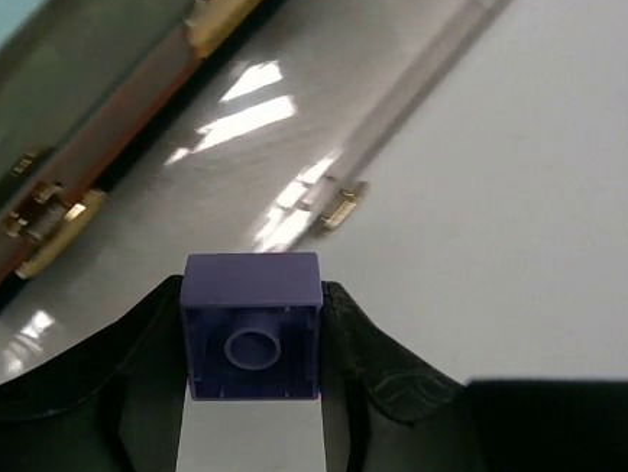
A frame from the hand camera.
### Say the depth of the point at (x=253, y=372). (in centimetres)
13.8

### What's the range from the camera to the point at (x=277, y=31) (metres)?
0.320

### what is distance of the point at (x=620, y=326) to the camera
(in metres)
0.373

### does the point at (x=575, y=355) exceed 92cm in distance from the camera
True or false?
false

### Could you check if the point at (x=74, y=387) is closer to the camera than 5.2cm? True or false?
false

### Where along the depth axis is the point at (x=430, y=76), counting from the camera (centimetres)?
34.0

